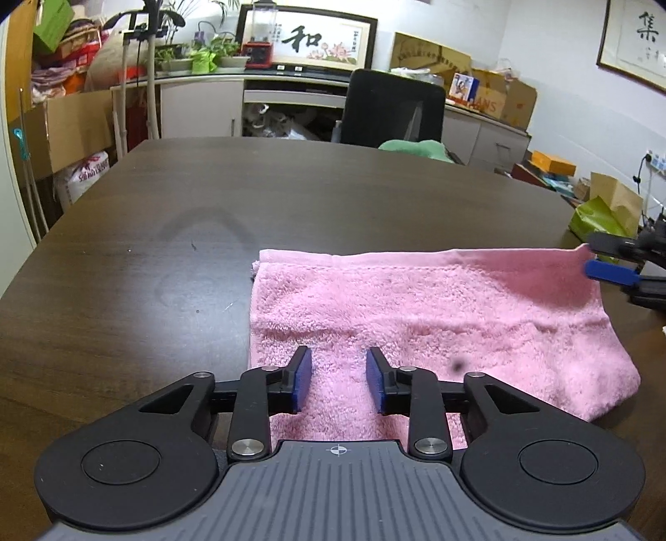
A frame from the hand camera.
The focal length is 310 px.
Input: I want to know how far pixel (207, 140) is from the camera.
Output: 464 millimeters.
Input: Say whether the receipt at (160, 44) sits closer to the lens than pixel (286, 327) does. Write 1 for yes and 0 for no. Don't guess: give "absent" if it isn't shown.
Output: absent
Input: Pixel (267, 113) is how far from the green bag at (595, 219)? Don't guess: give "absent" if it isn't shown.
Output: 1431 millimeters.
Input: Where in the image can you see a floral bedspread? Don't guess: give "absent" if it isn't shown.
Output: absent
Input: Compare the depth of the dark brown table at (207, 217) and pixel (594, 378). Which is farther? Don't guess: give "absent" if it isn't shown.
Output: The dark brown table at (207, 217).
